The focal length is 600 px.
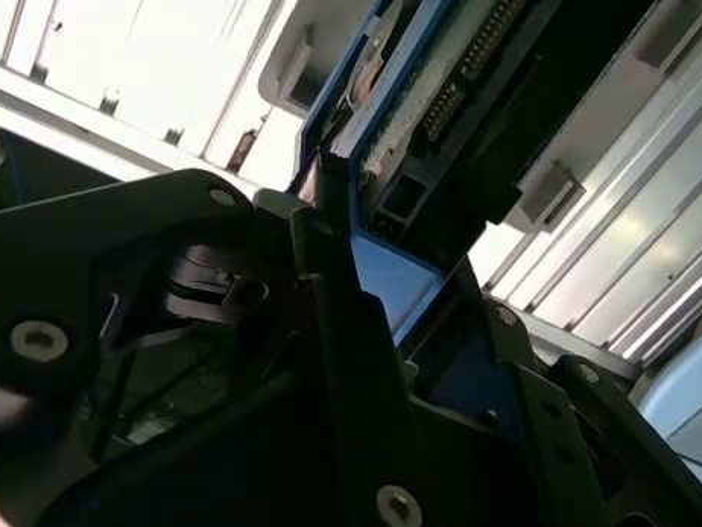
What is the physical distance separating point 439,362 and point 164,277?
62mm

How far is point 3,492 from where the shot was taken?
0.063 metres

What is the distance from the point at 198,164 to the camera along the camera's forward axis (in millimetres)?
366

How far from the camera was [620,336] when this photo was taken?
474 mm

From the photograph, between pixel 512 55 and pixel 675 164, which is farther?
pixel 675 164

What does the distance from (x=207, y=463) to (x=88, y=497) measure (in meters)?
0.013

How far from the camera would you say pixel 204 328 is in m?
0.112

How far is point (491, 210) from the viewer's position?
130mm

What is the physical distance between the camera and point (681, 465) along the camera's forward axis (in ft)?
0.356

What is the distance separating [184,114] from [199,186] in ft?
0.856

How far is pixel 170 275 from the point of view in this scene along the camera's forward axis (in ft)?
0.345

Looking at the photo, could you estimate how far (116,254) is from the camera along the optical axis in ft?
0.292

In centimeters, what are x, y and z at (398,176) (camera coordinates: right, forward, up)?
(1.0, 13.1, 1.9)

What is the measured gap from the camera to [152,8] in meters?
0.318

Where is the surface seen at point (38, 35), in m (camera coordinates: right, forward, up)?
(-0.170, 0.320, 0.124)

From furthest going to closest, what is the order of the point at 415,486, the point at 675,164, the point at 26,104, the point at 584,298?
the point at 584,298 → the point at 675,164 → the point at 26,104 → the point at 415,486

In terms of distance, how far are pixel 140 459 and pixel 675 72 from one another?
1.162 feet

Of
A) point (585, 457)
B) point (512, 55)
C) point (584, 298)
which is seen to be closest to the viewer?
point (585, 457)

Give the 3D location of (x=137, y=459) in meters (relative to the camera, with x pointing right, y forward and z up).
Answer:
(-0.024, 0.067, -0.022)

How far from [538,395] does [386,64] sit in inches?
3.98

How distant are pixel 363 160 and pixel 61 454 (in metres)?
0.103

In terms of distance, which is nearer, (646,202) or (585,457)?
(585,457)

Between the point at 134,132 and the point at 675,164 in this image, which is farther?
the point at 675,164
